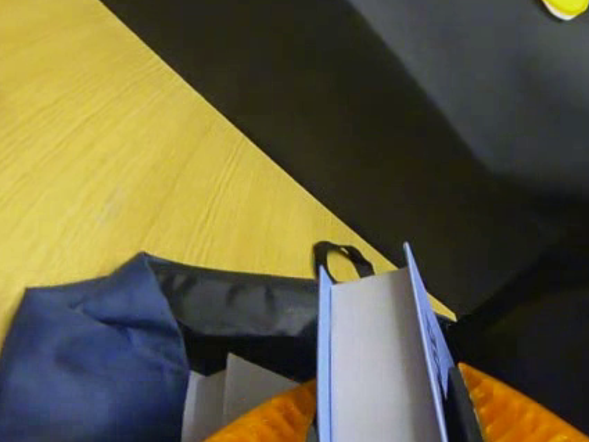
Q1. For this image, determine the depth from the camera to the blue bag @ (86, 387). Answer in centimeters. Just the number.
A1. 16.6

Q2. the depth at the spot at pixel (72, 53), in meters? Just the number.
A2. 0.312

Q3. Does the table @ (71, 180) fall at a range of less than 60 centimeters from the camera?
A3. Yep

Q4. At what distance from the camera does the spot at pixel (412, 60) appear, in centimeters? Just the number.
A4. 40.3

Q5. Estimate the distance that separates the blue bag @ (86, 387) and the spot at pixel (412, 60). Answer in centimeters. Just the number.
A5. 40.8

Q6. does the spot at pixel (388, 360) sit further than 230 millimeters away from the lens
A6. Nope

